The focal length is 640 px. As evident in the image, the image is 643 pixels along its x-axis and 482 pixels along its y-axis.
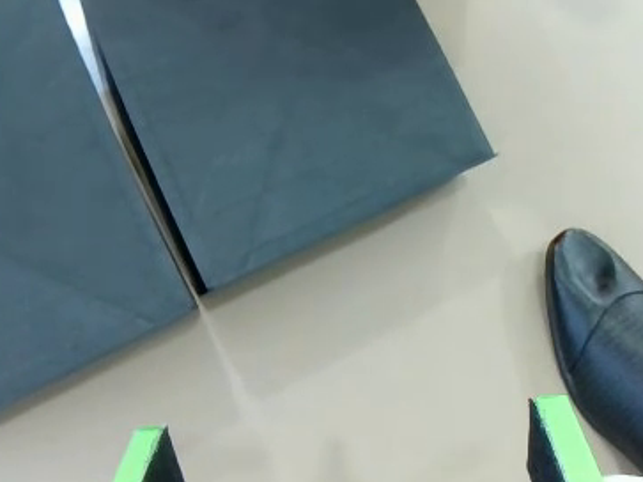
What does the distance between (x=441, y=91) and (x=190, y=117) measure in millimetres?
169

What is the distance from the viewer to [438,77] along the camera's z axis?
16.78 inches

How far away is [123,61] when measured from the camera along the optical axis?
381 mm

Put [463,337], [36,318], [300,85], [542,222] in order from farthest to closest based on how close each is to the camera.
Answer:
[542,222]
[463,337]
[300,85]
[36,318]

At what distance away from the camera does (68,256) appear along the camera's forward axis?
1.179 ft

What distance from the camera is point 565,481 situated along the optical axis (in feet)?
0.34

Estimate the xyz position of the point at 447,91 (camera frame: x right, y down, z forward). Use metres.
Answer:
(0.086, -0.103, 0.426)

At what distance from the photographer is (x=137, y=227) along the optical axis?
0.37m

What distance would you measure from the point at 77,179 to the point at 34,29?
4.19 inches

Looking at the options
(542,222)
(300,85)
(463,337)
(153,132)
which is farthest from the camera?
(542,222)

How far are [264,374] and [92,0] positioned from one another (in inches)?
10.67

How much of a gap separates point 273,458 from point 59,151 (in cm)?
23.5

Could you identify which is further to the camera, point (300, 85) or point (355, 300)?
point (355, 300)

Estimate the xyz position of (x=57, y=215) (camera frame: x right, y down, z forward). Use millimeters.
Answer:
(-157, -15, 361)

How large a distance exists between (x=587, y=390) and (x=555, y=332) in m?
0.05

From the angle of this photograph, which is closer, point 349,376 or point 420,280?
point 349,376

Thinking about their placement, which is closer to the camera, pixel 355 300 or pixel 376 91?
pixel 376 91

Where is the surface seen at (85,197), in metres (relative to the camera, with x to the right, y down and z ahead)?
(-0.140, -0.026, 0.365)

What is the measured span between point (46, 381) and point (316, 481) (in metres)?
0.18

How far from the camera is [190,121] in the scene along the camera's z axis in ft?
1.27

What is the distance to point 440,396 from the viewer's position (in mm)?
423

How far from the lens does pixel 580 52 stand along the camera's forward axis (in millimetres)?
548

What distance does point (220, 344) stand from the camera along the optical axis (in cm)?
42.3
